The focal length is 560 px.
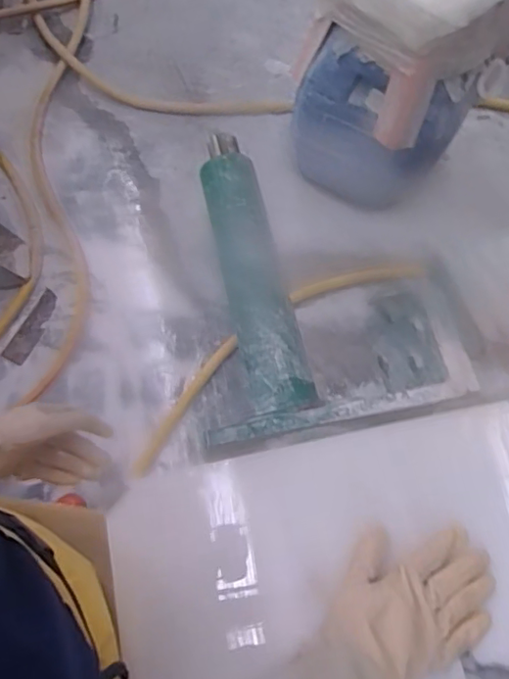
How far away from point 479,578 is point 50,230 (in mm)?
1304

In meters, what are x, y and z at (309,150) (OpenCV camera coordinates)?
(0.145, -0.505, 1.480)

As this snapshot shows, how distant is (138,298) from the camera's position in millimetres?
1456

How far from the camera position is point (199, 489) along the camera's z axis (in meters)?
0.582

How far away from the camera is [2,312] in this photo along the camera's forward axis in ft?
4.526

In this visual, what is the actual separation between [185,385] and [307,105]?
731 millimetres

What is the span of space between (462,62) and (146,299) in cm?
89.7

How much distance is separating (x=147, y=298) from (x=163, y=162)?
427 millimetres

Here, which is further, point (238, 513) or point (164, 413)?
point (164, 413)

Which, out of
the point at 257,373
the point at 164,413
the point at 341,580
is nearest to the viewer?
the point at 341,580

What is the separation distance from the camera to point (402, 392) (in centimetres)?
69.0

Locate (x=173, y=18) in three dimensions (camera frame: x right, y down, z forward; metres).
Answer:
(-0.263, -1.047, 1.755)

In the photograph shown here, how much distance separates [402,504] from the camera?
1.988ft

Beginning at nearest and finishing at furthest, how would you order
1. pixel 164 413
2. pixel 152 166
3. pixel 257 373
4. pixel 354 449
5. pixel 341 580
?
1. pixel 341 580
2. pixel 354 449
3. pixel 257 373
4. pixel 164 413
5. pixel 152 166

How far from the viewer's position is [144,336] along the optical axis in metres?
1.426

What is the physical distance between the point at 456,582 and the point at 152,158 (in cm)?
137.0

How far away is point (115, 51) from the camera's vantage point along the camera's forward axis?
5.530 feet

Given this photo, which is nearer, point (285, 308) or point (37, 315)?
point (285, 308)

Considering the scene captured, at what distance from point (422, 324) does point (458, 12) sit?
0.641 metres

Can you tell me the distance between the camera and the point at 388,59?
111.5 cm

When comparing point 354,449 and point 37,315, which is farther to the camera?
point 37,315

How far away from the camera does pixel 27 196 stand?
1.500 metres

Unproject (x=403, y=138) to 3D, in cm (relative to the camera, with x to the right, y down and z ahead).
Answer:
(33.5, -45.5, 126.5)
